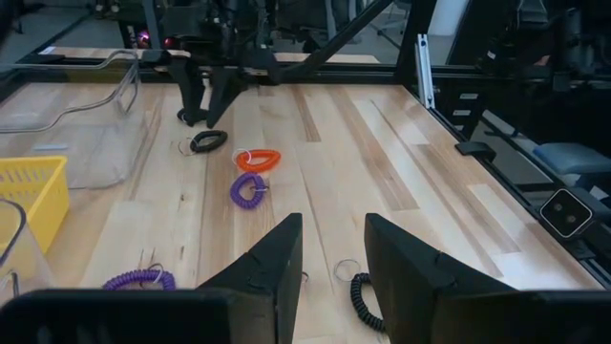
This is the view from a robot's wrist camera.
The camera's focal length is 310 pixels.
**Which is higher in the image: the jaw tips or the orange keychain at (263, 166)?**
The orange keychain at (263, 166)

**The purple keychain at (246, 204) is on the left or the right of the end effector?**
Left

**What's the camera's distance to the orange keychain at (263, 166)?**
413 mm

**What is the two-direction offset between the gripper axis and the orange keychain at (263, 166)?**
69 mm left; 76 mm down

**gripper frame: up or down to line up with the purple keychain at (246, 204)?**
Down

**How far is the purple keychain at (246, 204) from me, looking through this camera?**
360 mm

